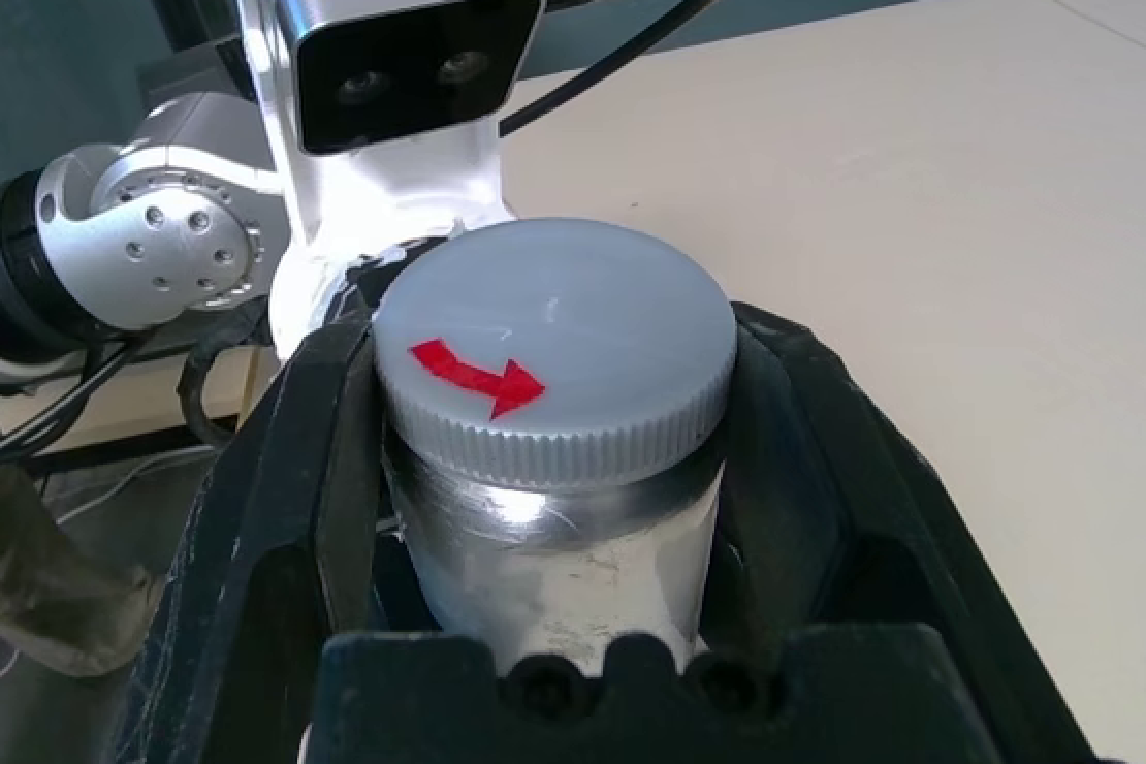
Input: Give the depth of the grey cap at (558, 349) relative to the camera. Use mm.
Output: It's 116 mm away.
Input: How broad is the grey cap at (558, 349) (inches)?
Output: I'd put it at 2.0 in.
